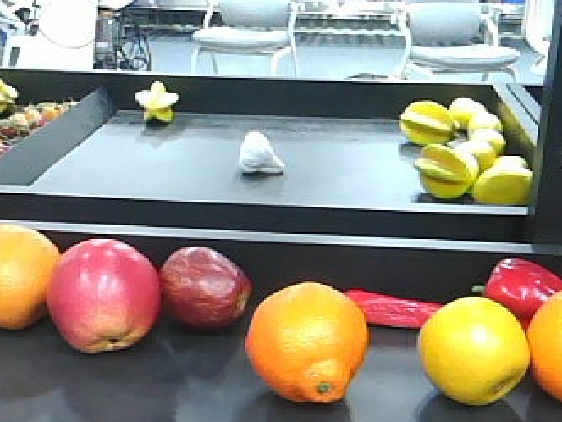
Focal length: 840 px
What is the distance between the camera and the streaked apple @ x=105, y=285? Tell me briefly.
Looks like 26.6 inches.
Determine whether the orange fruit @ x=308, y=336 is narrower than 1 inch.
no
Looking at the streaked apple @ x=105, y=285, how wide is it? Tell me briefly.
It's about 3.6 inches across.
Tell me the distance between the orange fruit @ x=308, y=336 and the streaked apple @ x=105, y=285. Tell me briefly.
They're about 7.1 inches apart.
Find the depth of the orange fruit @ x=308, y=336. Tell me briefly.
Around 23.9 inches.
